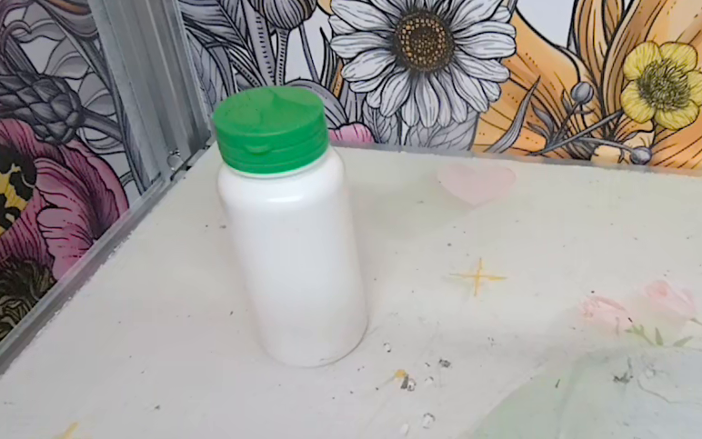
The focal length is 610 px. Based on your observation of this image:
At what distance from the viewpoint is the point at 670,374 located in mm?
250

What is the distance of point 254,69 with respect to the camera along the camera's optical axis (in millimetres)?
498

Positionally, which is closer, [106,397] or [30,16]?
[106,397]

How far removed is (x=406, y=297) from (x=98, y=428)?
0.143 m

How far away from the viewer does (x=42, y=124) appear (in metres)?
0.421

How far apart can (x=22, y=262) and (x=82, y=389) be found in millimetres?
142

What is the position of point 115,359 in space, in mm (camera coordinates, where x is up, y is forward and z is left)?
(-61, 303, 103)

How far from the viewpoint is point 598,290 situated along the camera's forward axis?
0.301 metres

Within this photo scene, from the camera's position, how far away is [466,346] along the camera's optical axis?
0.280m

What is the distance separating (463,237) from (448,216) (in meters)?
0.023

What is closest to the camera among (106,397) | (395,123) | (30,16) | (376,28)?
(106,397)

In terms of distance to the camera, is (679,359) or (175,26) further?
(175,26)

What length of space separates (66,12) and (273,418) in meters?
0.293

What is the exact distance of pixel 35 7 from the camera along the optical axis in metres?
0.416

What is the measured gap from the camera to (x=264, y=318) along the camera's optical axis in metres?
0.274

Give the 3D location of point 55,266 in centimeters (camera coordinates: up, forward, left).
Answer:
(-3.1, 42.9, 17.6)

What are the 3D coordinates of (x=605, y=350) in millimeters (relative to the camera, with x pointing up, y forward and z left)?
(-57, 266, -119)

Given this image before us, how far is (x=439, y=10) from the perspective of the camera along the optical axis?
430mm

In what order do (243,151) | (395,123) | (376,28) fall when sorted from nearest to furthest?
1. (243,151)
2. (376,28)
3. (395,123)

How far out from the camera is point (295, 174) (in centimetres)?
23.9

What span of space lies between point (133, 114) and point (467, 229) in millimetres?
265

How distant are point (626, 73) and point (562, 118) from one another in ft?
0.176

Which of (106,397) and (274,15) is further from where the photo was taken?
(274,15)
